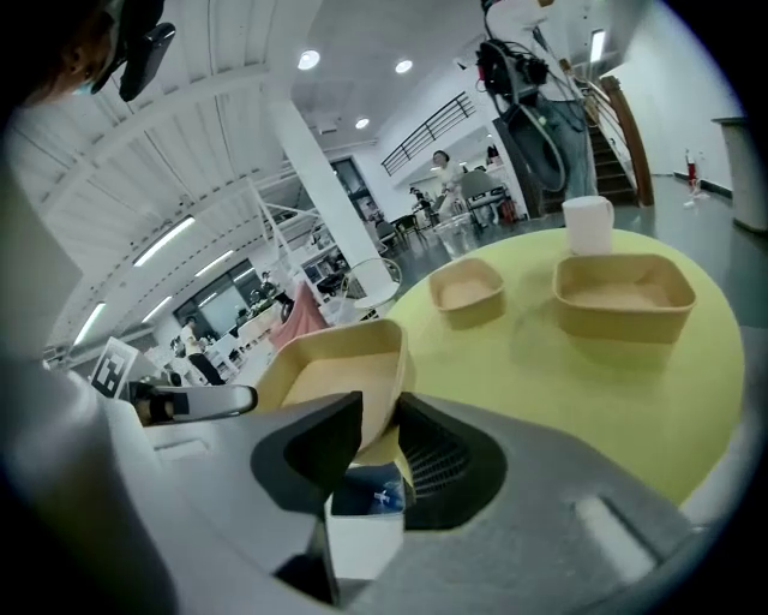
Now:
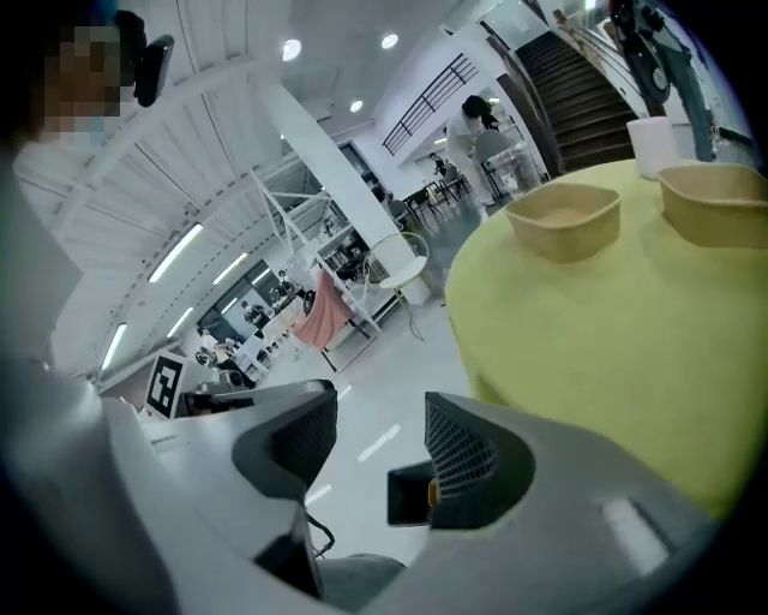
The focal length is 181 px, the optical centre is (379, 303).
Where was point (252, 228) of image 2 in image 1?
[242, 227]
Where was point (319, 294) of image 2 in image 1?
[297, 305]
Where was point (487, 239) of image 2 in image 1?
[420, 294]
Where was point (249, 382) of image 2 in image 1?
[218, 380]
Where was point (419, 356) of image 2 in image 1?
hidden
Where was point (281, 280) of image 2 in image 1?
[263, 281]
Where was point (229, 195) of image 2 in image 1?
[225, 193]
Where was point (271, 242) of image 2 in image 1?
[259, 242]
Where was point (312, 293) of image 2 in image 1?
[291, 302]
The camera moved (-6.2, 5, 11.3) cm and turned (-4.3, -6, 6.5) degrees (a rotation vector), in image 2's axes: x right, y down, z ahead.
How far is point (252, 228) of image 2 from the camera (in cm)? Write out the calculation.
Match in image 1: (242, 227)
Lens distortion: too large to triangulate
Estimated depth ~ 384.8 cm
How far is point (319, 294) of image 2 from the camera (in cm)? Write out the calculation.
Match in image 1: (297, 305)
Lens distortion: small
Corrected for the turn = (297, 305) rotated by (4.3, 6, -6.5) degrees = (319, 299)
Shift in y = 299 - 294 = 5 px, too small to triangulate
Estimated depth ~ 166.2 cm
